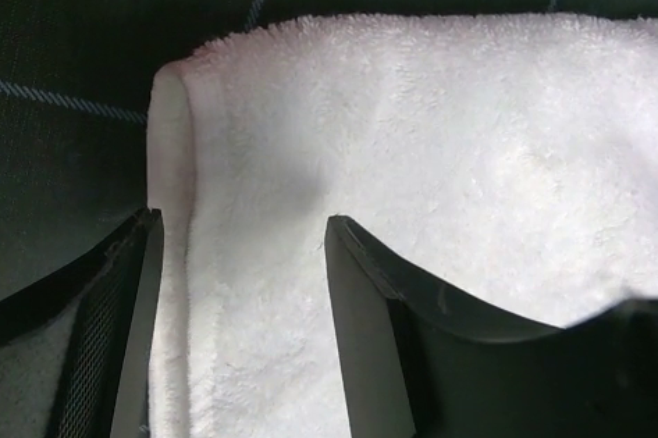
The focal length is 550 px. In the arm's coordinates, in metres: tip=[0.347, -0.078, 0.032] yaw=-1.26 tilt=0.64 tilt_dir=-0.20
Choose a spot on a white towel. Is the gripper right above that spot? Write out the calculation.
White towel: at (519, 152)
Going straight down, the gripper lands at: (233, 213)
Error right in the picture ≈ 0.101 m
Error up in the picture ≈ 0.008 m
Picture right, in the arm's axes = (cos(yaw), sin(yaw)) = (cos(-1.26), sin(-1.26)) = (0.306, -0.952)
Picture up, in the arm's axes = (-sin(yaw), cos(yaw)) = (0.952, 0.306)
Move = error right × picture right + error up × picture up = 0.101 × (0.306, -0.952) + 0.008 × (0.952, 0.306) = (0.039, -0.094) m
New position = tip + move = (0.347, -0.078) + (0.039, -0.094) = (0.386, -0.172) m
Distance to move = √(0.039² + (-0.094)²) = 0.102 m
Lined up (within 0.02 m)? 0.102 ≥ 0.02, so no
